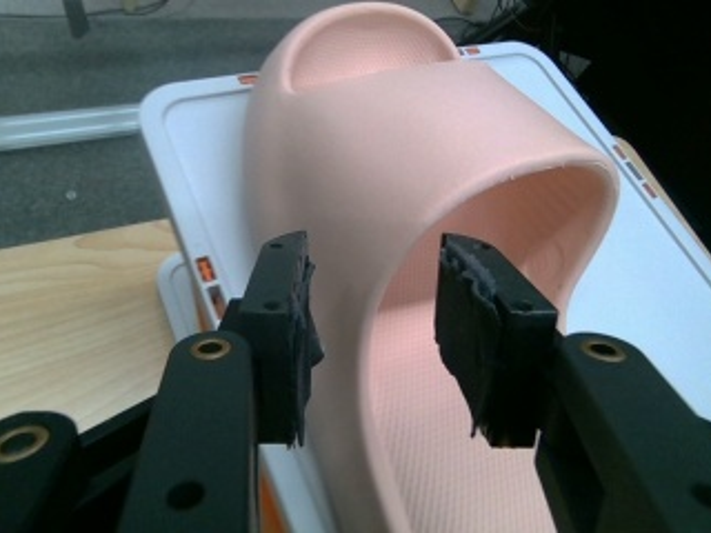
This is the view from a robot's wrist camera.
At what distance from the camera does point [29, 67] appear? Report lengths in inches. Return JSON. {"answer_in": 44.6}
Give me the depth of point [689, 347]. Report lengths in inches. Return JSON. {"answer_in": 9.1}
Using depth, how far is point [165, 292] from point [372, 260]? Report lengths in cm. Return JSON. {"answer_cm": 24.0}
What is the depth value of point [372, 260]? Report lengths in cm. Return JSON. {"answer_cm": 13.0}
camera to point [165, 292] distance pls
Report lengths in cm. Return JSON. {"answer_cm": 32.6}
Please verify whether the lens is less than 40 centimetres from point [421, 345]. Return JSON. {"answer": true}
